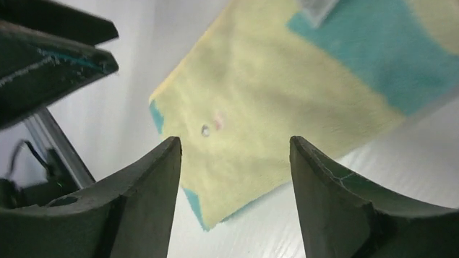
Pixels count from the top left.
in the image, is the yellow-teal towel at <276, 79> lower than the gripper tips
No
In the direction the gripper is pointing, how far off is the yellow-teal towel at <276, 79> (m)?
0.058m
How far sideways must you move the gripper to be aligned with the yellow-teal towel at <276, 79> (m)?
Right 0.026m
